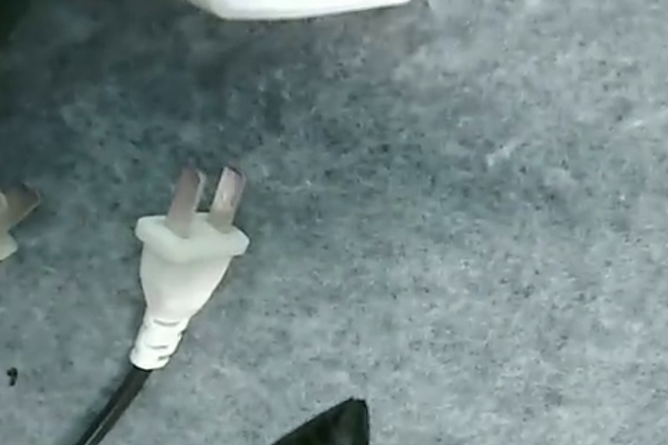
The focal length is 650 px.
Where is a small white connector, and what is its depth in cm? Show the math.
Pixel: (190, 245)
Edge pixels: (136, 233), (215, 288)
Size in pixels = √((215 - 136)² + (288 - 233)²) = 96 px
True size ≈ 2.2 cm
Distance = focal length · true size / size in pixels = 650 · 2.2 / 96 = 14.9 cm
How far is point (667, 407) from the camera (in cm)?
17.6
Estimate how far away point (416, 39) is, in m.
0.158
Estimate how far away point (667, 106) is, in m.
0.161
